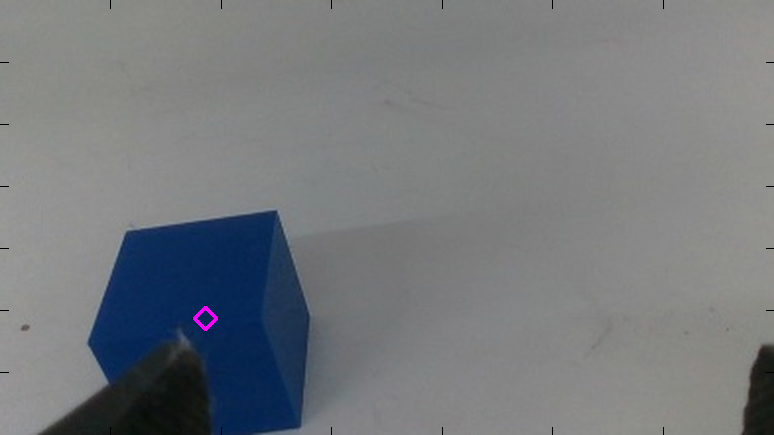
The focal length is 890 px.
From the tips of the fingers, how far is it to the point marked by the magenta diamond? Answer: Straight-line range from the fingertips to the point marked by the magenta diamond: 0.148 m.
